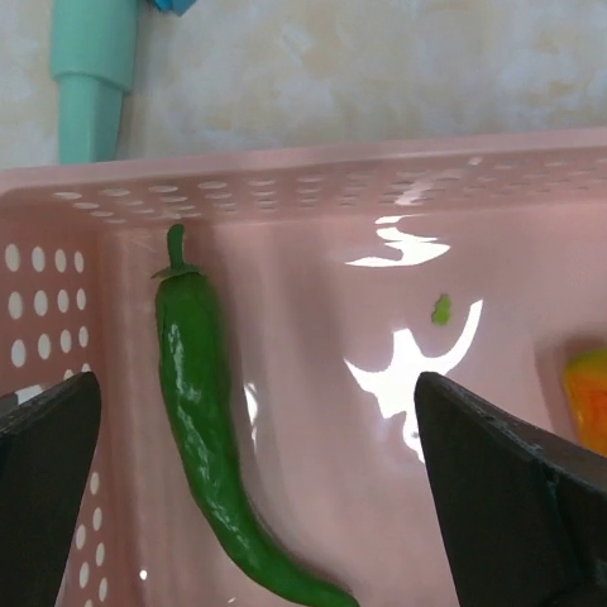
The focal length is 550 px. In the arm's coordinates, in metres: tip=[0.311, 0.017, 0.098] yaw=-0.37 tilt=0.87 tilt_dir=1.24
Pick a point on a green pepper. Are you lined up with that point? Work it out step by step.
Green pepper: at (210, 417)
Spot straight below the gripper: (271, 354)
Gap right in the image ≈ -0.022 m
Gap up in the image ≈ -0.023 m
Image right, in the arm's axes = (cos(yaw), sin(yaw)) = (cos(-0.37), sin(-0.37)) = (0.932, -0.362)
Image up, in the arm's axes = (-sin(yaw), cos(yaw)) = (0.362, 0.932)
Move = gap right * image right + gap up * image up = -0.022 * (0.932, -0.362) + (-0.023) * (0.362, 0.932) = (-0.029, -0.013) m
New position = tip + move = (0.311, 0.017) + (-0.029, -0.013) = (0.282, 0.004) m
Distance to move = sqrt((-0.029)^2 + (-0.013)^2) = 0.032 m
Lined up (within 0.02 m)? 0.032 >= 0.02, so no
